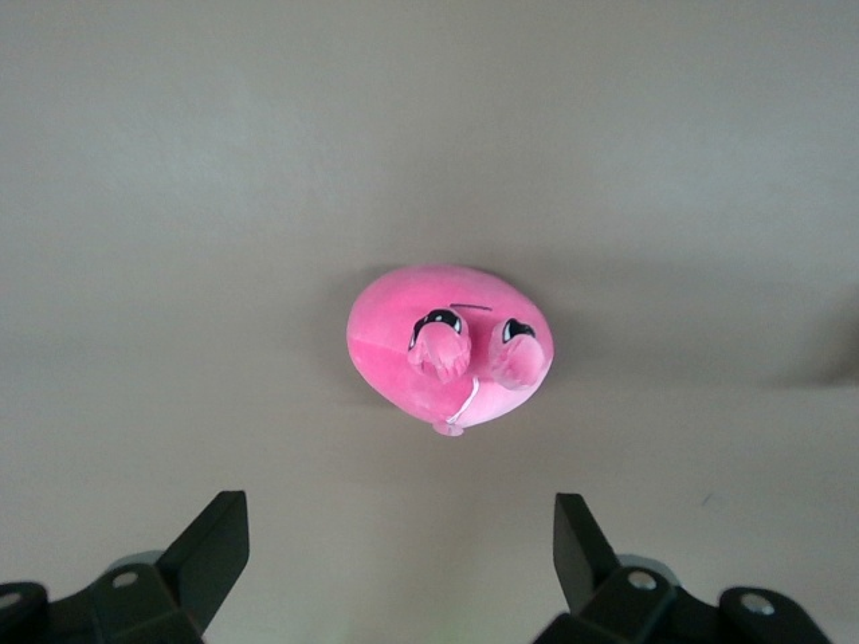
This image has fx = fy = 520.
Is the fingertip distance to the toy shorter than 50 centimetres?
Yes
